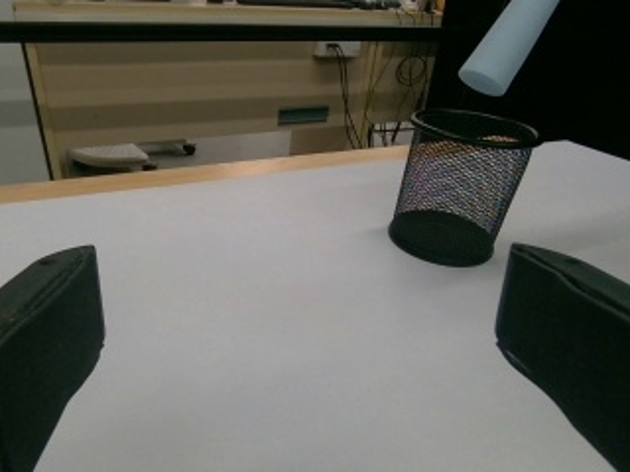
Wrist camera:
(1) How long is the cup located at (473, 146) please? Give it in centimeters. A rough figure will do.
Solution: About 12 centimeters.
